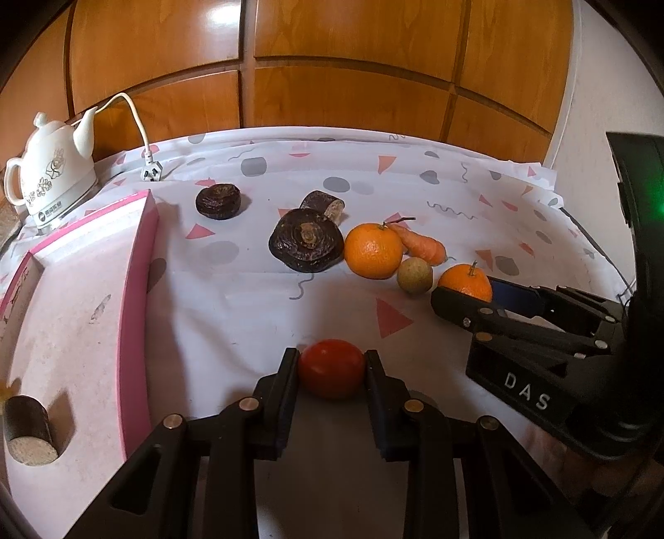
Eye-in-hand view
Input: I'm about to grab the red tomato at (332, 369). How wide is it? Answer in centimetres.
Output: About 2.9 centimetres.
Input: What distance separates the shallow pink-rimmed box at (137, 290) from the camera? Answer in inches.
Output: Roughly 4.7 inches from the viewpoint.
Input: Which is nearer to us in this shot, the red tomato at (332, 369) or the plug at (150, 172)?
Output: It looks like the red tomato is nearer.
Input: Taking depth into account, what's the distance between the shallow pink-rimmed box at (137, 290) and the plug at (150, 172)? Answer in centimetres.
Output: My estimate is 25.4 centimetres.
